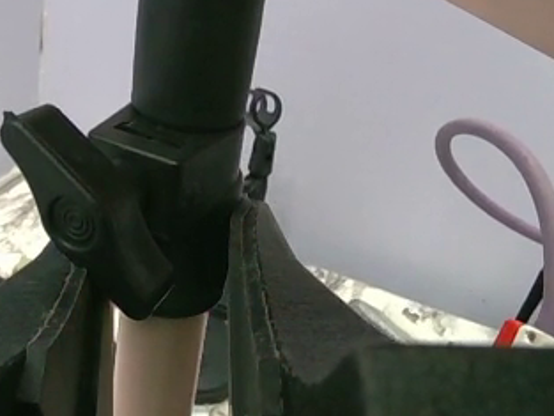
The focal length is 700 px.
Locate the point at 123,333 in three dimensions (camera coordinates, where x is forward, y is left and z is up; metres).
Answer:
(0.140, 0.031, -0.025)

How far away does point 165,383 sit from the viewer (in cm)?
14.7

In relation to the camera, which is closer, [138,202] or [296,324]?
[296,324]

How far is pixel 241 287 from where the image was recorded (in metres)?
0.099

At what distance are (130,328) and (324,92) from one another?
0.674 meters

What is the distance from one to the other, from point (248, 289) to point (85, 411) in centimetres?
2.8

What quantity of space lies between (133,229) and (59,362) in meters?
0.031

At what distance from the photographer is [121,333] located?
0.140 metres

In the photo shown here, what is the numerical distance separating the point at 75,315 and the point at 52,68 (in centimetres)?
89.2

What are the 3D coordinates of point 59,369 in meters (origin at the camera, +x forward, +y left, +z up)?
(0.079, 0.025, -0.018)

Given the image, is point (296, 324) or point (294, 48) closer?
point (296, 324)

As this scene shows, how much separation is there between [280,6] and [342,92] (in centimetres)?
11.9

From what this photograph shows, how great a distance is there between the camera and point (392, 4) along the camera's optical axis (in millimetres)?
720

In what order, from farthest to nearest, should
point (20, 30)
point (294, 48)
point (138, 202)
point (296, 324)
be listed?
point (20, 30) → point (294, 48) → point (138, 202) → point (296, 324)

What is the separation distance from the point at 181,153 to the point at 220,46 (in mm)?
19

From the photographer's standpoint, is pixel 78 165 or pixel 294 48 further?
pixel 294 48

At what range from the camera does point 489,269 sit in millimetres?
816

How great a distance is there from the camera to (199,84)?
115 millimetres

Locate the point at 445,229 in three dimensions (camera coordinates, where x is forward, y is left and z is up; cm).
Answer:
(81.1, -18.8, -2.2)

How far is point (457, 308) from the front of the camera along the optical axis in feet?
2.787

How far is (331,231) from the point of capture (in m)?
0.863

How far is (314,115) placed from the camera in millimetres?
805

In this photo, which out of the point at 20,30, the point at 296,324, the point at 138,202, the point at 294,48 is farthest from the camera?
the point at 20,30
